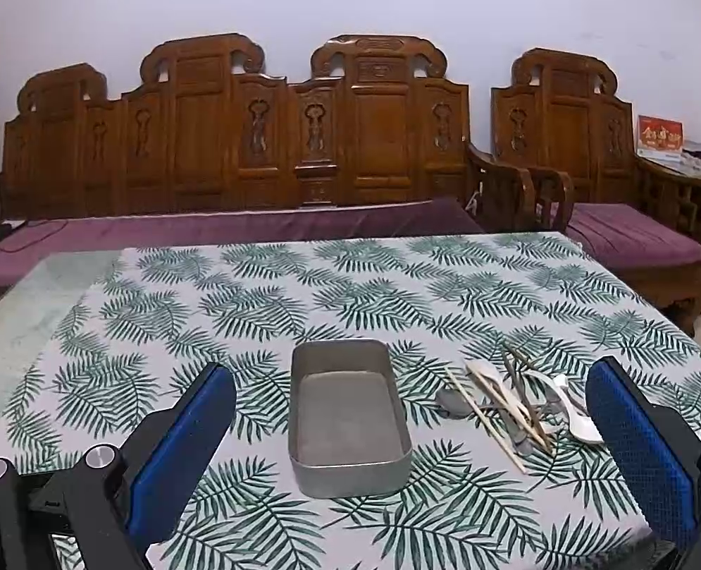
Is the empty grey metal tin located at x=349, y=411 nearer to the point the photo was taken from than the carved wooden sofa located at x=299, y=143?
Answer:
Yep.
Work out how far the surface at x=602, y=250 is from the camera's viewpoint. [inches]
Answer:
About 44.6 inches.
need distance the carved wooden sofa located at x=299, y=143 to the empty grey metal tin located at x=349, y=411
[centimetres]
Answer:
About 125.1 centimetres.
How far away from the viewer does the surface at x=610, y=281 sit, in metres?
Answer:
About 0.785 metres.
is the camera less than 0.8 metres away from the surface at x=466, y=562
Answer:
Yep.
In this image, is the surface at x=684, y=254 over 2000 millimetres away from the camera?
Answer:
Nope.
